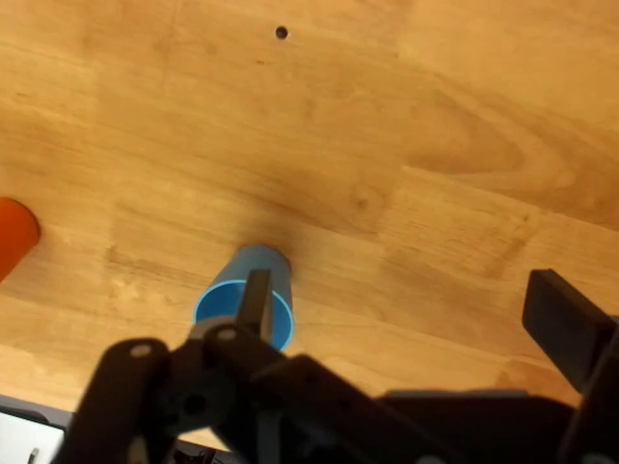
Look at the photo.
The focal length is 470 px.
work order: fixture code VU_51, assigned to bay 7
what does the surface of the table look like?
it's a light, warm-toned wood with visible grain and seams between the planks.
distance camera the blue cup near (255, 260)
Give it in millimeters. Answer in a sentence.
Measured from the camera, the blue cup near (255, 260) is 397mm away.
From where the camera stands, is point (486, 400) or point (62, 147) closer? Answer in a sentence.
Between point (486, 400) and point (62, 147), the lens is nearest to point (486, 400).
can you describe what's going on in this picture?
a dark gripper reaches in from the bottom of the view over a wooden table, with one of its fingers at a blue cup. part of an orange object shows at the left edge, and there's something white in the bottom left corner. most of the tabletop is empty apart from a small dark spot near the top.
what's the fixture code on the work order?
VU_51
What's the range from the camera to point (29, 131) in millimeters? Answer in a sentence.
Seen from the camera, point (29, 131) lies at a depth of 402mm.
